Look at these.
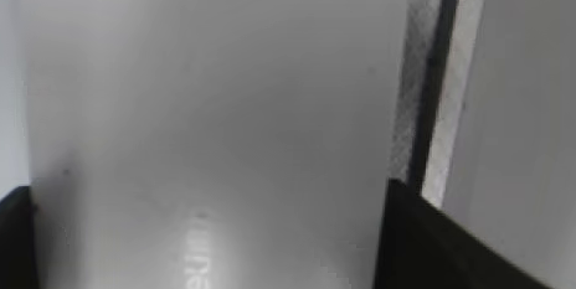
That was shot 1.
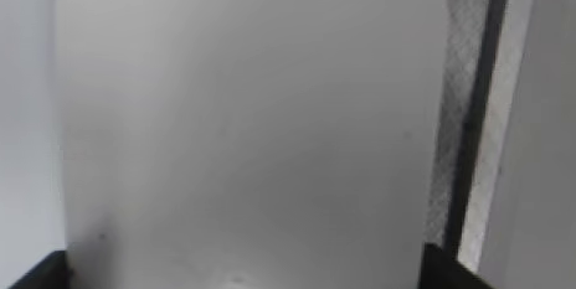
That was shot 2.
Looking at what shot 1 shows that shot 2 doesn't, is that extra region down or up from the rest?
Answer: Down.
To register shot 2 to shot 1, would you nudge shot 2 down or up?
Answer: Up.
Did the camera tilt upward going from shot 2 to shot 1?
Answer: No.
